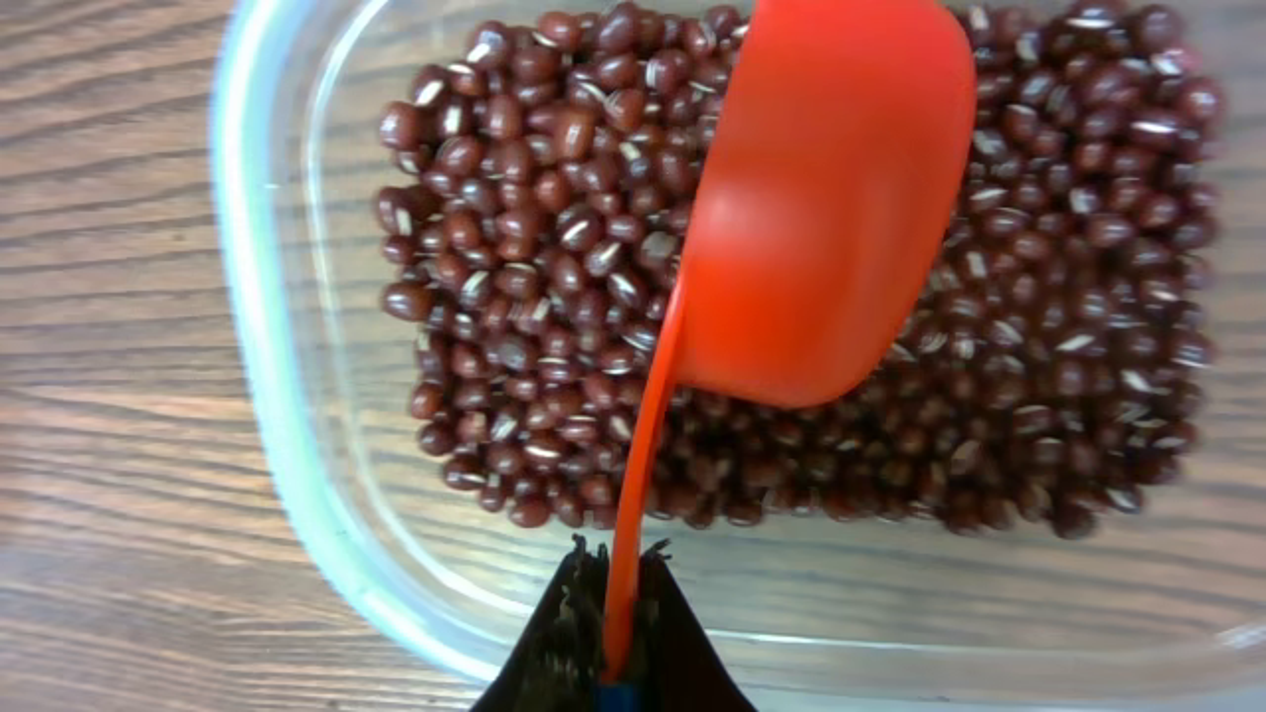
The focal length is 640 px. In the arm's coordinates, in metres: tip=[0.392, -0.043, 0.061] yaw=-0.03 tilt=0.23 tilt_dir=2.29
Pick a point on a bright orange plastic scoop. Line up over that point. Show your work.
Bright orange plastic scoop: at (823, 204)
Going straight down, the gripper lands at: (650, 501)
Offset right in the picture ≈ 0.025 m
Offset up in the picture ≈ 0.056 m
Picture right, in the arm's axes = (cos(yaw), sin(yaw)) = (cos(-0.03), sin(-0.03)) = (1.000, -0.030)
Picture up, in the arm's axes = (-sin(yaw), cos(yaw)) = (0.030, 1.000)
Move = offset right × picture right + offset up × picture up = 0.025 × (1.000, -0.030) + 0.056 × (0.030, 1.000) = (0.027, 0.055) m
Goal = tip + move = (0.392, -0.043) + (0.027, 0.055) = (0.419, 0.012) m
Length of the move = √(0.027² + 0.055²) = 0.061 m
Lined up to begin with (within 0.02 m)? 0.061 ≥ 0.02, so no
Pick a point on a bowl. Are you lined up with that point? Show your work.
Bowl: at (873, 612)
Going straight down, the gripper lands at: (650, 501)
Offset right in the picture ≈ 0.053 m
Offset up in the picture ≈ -0.048 m
Picture right, in the arm's axes = (cos(yaw), sin(yaw)) = (cos(-0.03), sin(-0.03)) = (1.000, -0.030)
Picture up, in the arm's axes = (-sin(yaw), cos(yaw)) = (0.030, 1.000)
Move = offset right × picture right + offset up × picture up = 0.053 × (1.000, -0.030) + (-0.048) × (0.030, 1.000) = (0.052, -0.050) m
Goal = tip + move = (0.392, -0.043) + (0.052, -0.050) = (0.444, -0.093) m
Length of the move = √(0.052² + (-0.050)²) = 0.072 m
Lined up (within 0.02 m)? 0.072 ≥ 0.02, so no
